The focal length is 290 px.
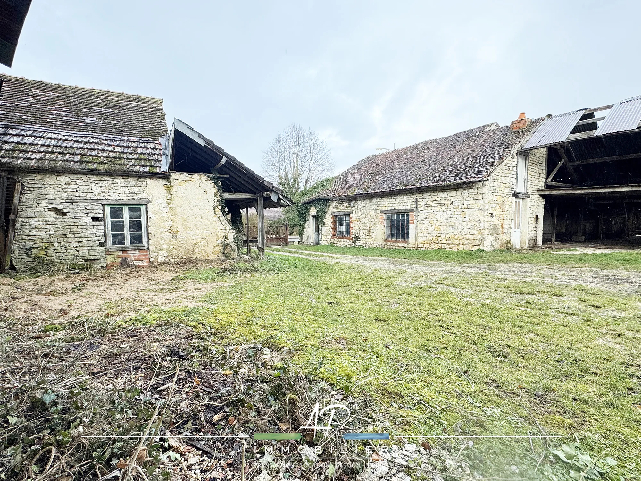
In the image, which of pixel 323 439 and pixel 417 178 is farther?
pixel 417 178

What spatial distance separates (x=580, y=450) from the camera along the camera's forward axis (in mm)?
1675

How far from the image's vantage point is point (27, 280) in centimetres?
634

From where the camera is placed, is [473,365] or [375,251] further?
[375,251]

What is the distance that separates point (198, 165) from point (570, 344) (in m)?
10.9

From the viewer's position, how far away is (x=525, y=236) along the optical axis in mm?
13750

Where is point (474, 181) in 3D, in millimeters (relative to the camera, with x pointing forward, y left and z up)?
(11539, -6089, 2346)

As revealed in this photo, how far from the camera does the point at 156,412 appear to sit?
1.86 meters

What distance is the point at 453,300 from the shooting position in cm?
479

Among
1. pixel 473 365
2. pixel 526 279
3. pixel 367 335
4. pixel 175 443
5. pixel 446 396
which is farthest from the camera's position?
pixel 526 279

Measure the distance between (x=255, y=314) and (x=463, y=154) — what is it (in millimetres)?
13701

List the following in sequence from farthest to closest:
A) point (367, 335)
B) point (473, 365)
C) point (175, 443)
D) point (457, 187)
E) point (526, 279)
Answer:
point (457, 187)
point (526, 279)
point (367, 335)
point (473, 365)
point (175, 443)

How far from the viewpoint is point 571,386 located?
2.29m

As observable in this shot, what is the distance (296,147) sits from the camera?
30.7 metres

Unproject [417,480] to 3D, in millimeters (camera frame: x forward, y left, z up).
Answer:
(1532, -510, -1255)

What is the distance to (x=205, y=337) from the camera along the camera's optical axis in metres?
3.18

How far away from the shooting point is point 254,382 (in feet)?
7.59

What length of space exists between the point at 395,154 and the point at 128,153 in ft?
49.4

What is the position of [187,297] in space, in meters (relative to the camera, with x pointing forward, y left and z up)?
(5.04, 2.30, -0.98)

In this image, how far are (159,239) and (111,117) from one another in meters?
4.75

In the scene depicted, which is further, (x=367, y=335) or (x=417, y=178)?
(x=417, y=178)

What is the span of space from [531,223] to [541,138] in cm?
388

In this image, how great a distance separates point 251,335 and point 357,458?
194cm
